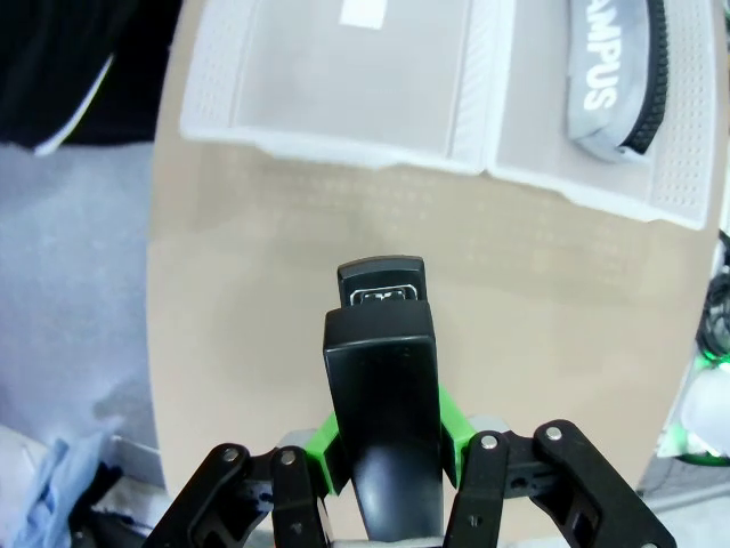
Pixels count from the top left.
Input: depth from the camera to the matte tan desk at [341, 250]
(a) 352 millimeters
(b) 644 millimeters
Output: (a)
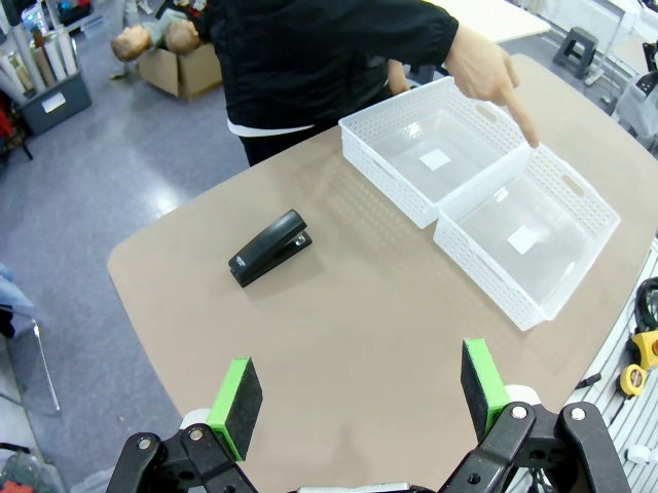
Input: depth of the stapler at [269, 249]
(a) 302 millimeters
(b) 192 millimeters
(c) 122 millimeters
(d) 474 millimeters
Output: (d)
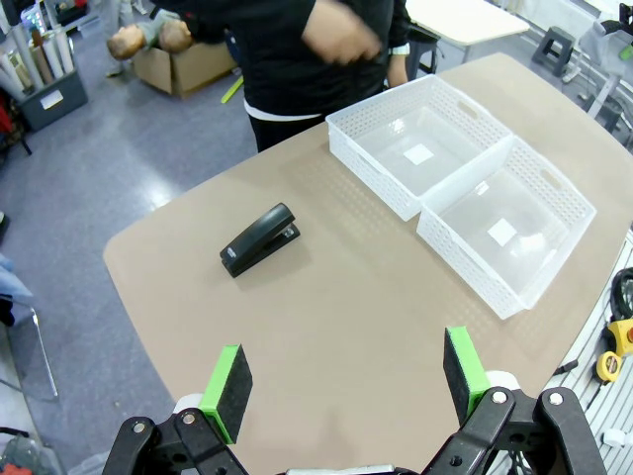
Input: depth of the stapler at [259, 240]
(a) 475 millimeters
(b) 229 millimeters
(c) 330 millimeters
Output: (a)
